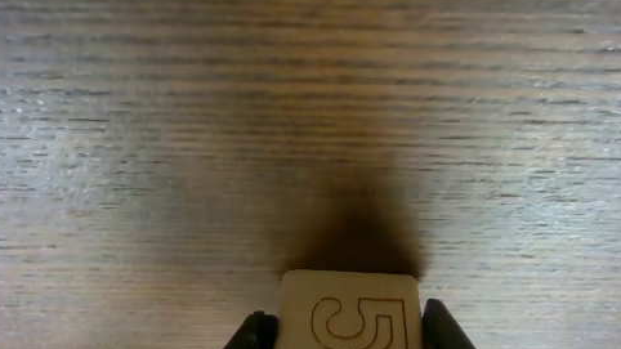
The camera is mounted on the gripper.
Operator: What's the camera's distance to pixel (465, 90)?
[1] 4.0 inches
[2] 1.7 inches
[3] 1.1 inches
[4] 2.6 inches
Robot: 4
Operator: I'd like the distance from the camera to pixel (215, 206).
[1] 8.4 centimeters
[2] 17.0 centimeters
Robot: 1
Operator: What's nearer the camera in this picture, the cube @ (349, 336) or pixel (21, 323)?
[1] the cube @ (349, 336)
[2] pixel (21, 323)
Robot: 1
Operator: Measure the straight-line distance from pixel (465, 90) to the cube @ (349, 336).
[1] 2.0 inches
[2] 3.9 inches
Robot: 1
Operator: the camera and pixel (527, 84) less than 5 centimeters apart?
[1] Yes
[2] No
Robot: 2
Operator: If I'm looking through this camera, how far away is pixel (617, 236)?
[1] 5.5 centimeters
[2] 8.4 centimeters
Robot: 2
